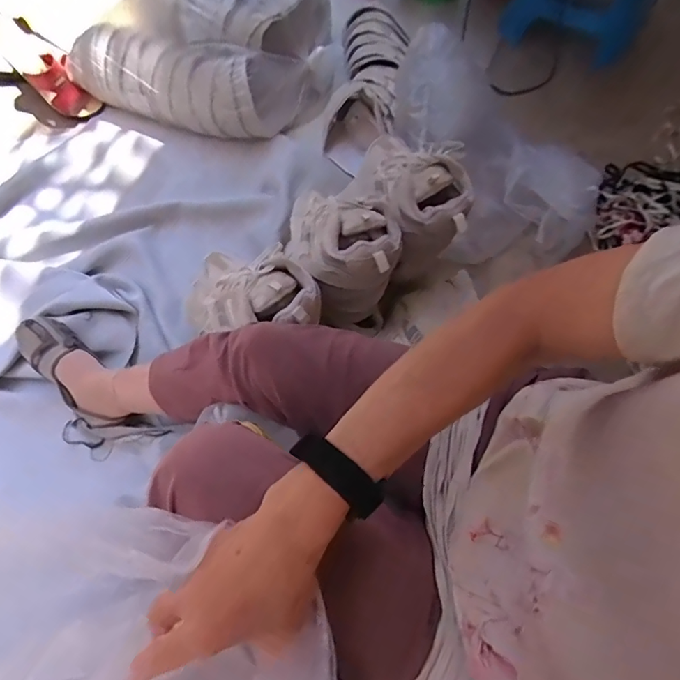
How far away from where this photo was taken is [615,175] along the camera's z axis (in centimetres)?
119.9

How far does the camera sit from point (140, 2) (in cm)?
105.8

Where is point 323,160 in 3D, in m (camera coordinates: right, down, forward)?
(-0.038, -0.406, 1.125)

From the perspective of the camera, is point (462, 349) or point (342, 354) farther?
point (342, 354)

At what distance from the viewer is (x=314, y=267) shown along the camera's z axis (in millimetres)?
711

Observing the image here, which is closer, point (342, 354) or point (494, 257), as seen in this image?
point (342, 354)

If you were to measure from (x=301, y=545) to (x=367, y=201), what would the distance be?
1.845 feet

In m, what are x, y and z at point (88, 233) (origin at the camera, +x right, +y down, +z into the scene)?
(-0.490, -0.207, 0.944)

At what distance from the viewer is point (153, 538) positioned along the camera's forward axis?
0.342 meters

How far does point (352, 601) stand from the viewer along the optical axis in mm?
421

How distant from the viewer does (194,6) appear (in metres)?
0.984

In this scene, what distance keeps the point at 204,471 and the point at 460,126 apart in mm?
894

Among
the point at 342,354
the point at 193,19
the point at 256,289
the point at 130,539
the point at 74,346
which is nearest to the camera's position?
the point at 130,539

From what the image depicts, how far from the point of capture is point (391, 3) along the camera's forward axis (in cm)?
151.6

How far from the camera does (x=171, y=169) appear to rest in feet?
3.539

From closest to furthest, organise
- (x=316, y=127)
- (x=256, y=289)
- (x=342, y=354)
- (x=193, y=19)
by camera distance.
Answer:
(x=342, y=354) < (x=256, y=289) < (x=193, y=19) < (x=316, y=127)

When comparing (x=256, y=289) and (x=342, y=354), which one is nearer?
(x=342, y=354)

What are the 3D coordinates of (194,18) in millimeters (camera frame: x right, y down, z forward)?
(-294, -645, 987)

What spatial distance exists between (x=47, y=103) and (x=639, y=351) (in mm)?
1292

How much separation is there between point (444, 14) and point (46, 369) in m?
1.345

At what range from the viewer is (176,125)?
1.103 metres

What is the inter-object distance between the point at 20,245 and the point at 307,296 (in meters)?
0.634

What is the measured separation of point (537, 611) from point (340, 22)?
1492mm
